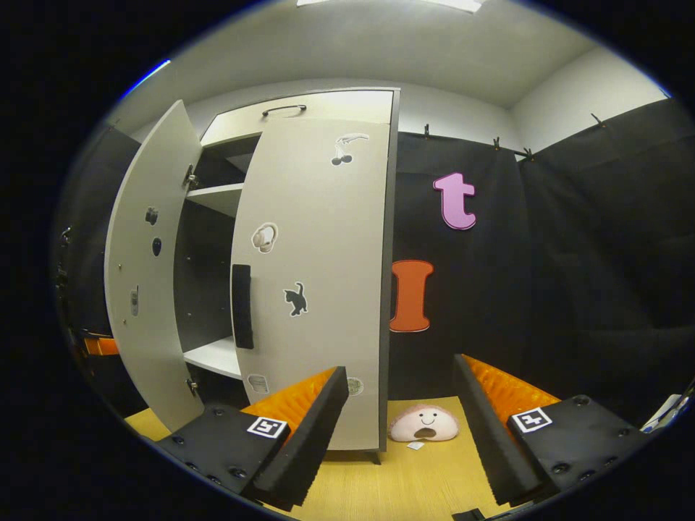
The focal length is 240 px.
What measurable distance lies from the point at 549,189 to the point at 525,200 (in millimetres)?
150

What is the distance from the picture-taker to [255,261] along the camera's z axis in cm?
40.4

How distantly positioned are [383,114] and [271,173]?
0.904ft

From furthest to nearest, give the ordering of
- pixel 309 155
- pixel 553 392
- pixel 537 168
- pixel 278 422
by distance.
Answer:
pixel 537 168 > pixel 553 392 > pixel 309 155 > pixel 278 422

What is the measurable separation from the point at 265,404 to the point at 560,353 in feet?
3.476

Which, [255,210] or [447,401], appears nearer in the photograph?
[255,210]

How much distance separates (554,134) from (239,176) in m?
1.903

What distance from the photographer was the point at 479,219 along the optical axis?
0.838m

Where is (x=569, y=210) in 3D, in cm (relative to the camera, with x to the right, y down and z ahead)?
(89.6, -25.3, 60.1)

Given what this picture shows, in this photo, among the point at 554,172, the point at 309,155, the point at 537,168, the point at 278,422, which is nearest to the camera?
the point at 278,422

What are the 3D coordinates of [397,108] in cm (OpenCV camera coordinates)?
(8.9, -39.1, 40.6)

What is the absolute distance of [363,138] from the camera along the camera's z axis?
1.325 feet

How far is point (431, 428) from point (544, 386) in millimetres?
608

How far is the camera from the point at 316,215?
1.308 feet

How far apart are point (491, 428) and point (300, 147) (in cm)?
51.7

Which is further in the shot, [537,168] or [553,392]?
[537,168]

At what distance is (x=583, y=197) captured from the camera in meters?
0.520

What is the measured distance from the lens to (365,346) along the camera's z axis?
1.222 ft

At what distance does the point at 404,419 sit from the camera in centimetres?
51.7

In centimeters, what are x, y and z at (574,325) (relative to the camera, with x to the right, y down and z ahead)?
(85.9, 29.3, 53.0)

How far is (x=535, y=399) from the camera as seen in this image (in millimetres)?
59

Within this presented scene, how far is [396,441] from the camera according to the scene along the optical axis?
0.504 metres

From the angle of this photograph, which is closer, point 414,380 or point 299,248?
point 299,248
